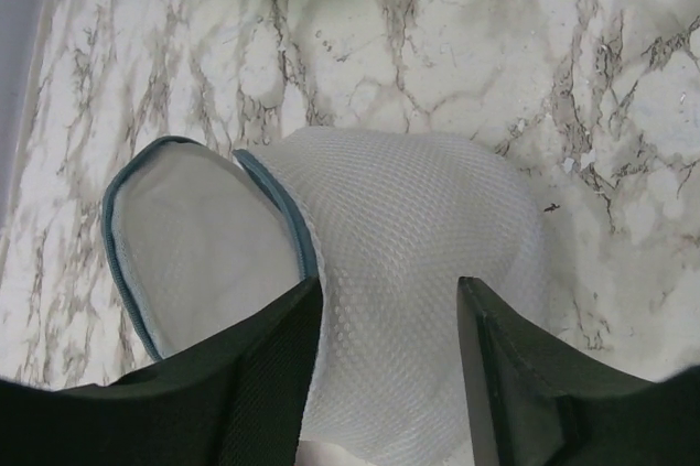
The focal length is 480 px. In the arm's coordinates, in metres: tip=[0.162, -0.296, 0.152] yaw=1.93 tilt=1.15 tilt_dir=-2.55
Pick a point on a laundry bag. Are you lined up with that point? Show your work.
Laundry bag: pixel (386, 212)
Going straight down, the gripper lands at: (450, 298)
Error right in the picture ≈ -0.019 m
Error up in the picture ≈ 0.034 m
Picture right, in the arm's axes = (cos(yaw), sin(yaw)) = (cos(1.93), sin(1.93)) = (-0.352, 0.936)
Picture up, in the arm's axes = (-sin(yaw), cos(yaw)) = (-0.936, -0.352)
Move = error right × picture right + error up × picture up = -0.019 × (-0.352, 0.936) + 0.034 × (-0.936, -0.352) = (-0.025, -0.030) m
New position = tip + move = (0.162, -0.296) + (-0.025, -0.030) = (0.137, -0.326) m
Distance to move = √((-0.025)² + (-0.030)²) = 0.039 m
Lined up (within 0.02 m)? 0.039 ≥ 0.02, so no
